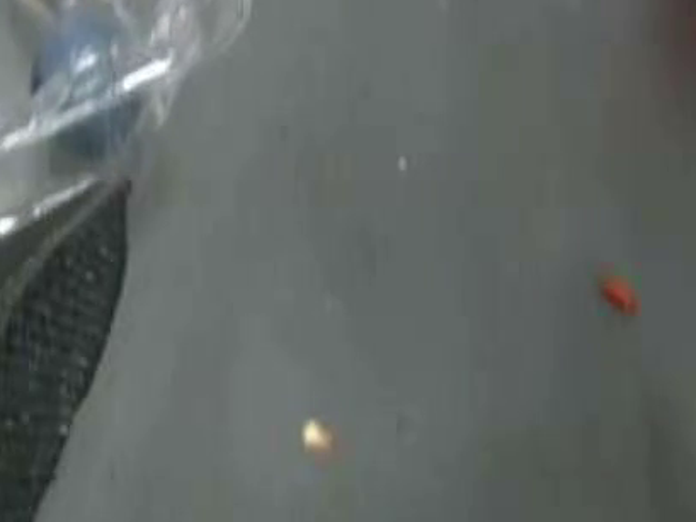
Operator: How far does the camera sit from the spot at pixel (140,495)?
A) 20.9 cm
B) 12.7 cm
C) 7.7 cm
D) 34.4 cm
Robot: B
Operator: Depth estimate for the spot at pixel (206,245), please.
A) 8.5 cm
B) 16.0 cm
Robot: B
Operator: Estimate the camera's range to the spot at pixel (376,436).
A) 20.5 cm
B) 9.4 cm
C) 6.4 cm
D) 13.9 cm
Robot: D
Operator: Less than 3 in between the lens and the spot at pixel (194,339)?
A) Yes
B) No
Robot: B
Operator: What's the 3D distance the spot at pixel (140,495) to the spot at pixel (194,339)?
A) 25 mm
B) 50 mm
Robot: A
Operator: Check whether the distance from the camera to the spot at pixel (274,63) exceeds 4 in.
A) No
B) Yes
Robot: B
